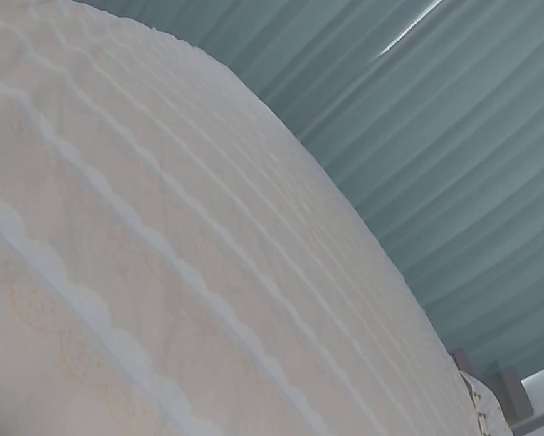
Question: Need depth of pixel (x=303, y=42) from the camera. (in feet)
Answer: Estimated at 4.6 ft.

Question: When you look at this photo, can you tell me which of the two, pixel (x=89, y=424) or pixel (x=345, y=185), is positioned farther away from the camera that took it?
Answer: That would be pixel (x=345, y=185).

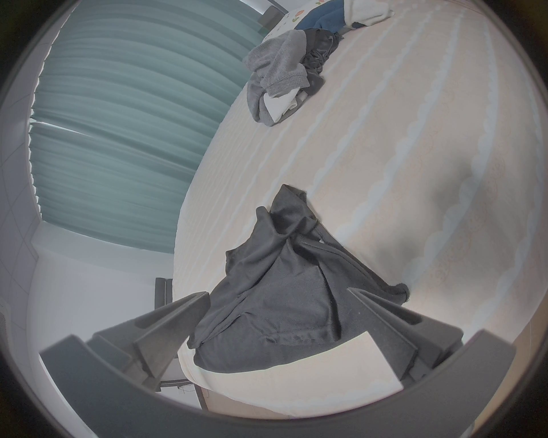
Question: Need depth of pixel (x=158, y=133) from the camera. (in feet)
Answer: Estimated at 3.5 ft.

Question: When you look at this photo, can you tell me which of the two, pixel (x=278, y=251) or pixel (x=282, y=152), is positioned farther away from the camera that took it?
Answer: That would be pixel (x=282, y=152).

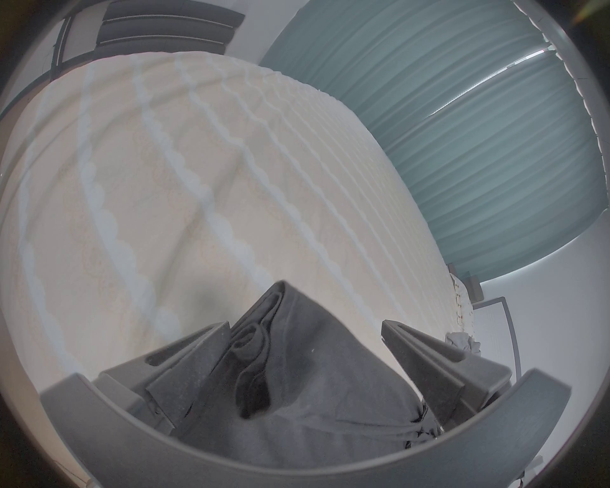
Question: Need depth of pixel (x=396, y=272) from the camera. (in feet)
Answer: Estimated at 1.0 ft.

Question: When you look at this photo, can you tell me which of the two, pixel (x=220, y=290) or pixel (x=250, y=221), is positioned farther away from the camera that took it?
Answer: That would be pixel (x=250, y=221).

